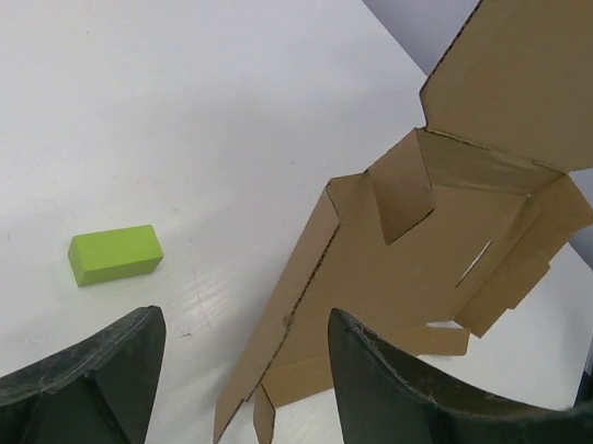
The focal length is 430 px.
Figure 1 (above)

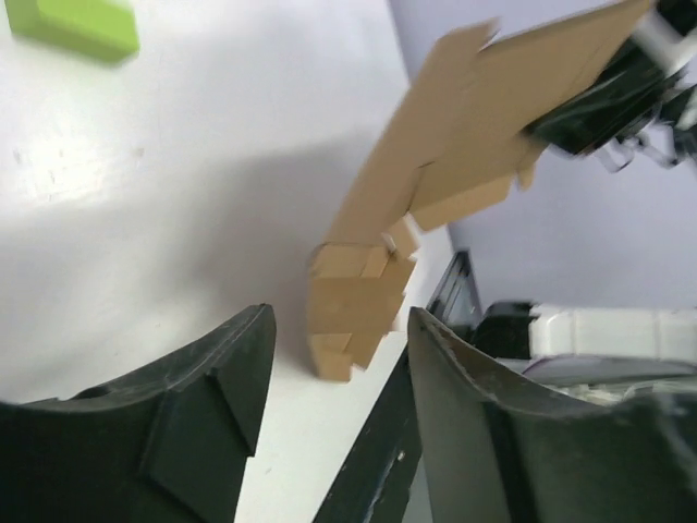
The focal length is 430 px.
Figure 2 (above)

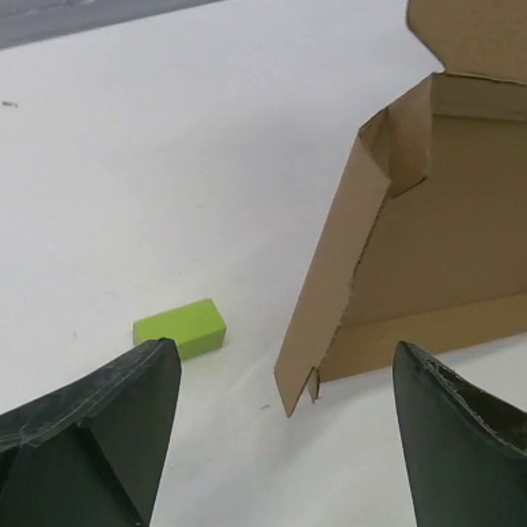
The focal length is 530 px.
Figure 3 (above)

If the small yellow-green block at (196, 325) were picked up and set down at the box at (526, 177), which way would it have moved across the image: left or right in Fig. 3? right
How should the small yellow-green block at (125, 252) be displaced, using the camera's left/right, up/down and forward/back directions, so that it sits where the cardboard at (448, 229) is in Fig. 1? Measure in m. 0.211 to the right, then 0.017 up, then 0.029 forward
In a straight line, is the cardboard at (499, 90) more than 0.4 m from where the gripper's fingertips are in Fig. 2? Nope
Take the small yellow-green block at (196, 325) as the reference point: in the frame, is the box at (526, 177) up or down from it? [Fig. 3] up
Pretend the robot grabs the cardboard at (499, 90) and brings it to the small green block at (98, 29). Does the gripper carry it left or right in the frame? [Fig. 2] left
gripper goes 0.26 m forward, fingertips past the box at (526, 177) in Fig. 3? Yep
